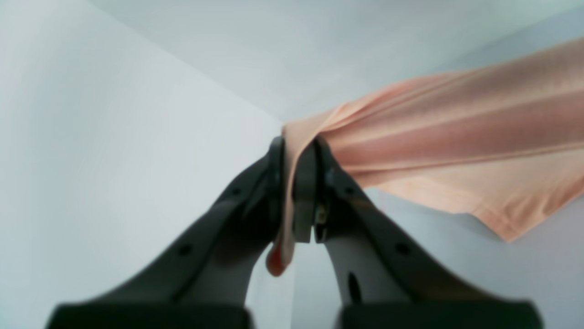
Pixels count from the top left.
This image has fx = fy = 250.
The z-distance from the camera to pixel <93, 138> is 394 mm.
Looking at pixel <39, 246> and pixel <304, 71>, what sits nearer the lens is pixel <39, 246>.
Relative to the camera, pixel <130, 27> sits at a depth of 471 mm.
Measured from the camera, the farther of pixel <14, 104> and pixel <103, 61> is pixel <103, 61>.
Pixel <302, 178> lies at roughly 94 mm from the camera.
